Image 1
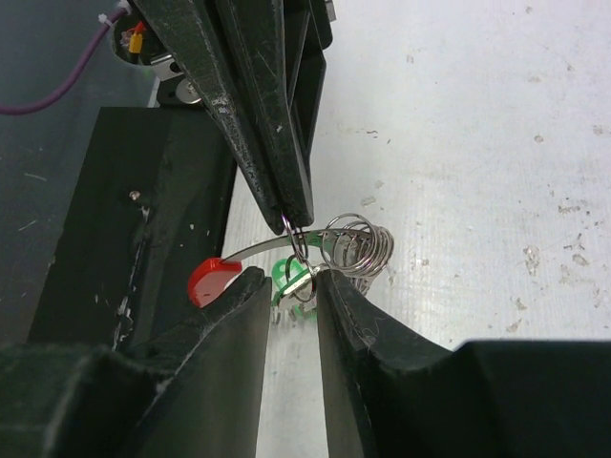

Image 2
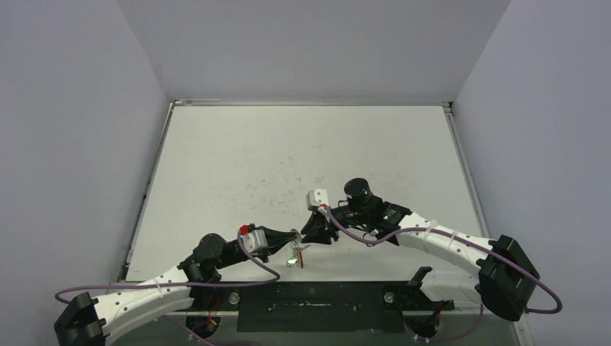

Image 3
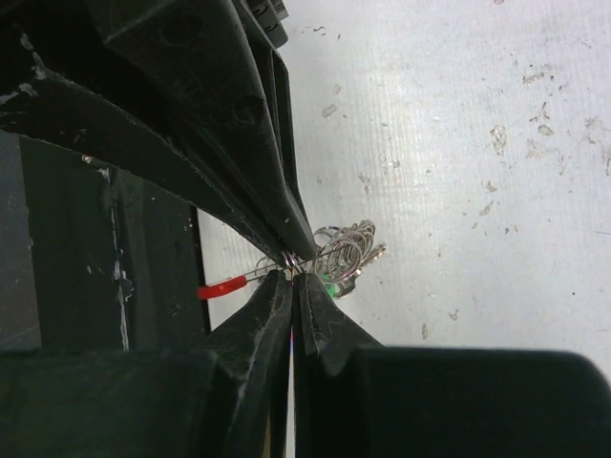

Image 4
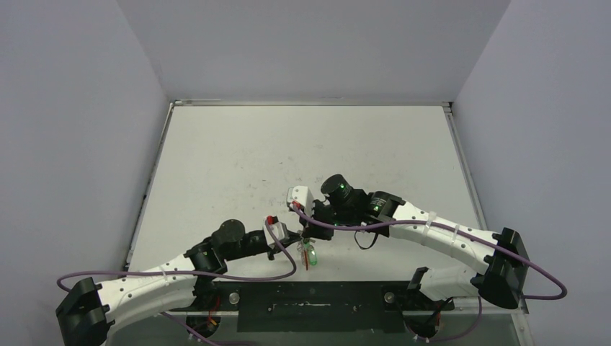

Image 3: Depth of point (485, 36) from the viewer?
0.298m

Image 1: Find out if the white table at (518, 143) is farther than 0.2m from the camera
yep

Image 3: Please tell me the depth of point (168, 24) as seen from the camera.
0.075m

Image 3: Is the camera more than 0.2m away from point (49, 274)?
yep

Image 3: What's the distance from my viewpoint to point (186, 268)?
0.315m

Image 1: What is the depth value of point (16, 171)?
0.362m

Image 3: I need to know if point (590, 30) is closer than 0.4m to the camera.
yep

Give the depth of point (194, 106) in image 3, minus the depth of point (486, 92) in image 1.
-0.247m

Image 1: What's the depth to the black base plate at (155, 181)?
0.343m

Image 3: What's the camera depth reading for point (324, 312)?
0.099m

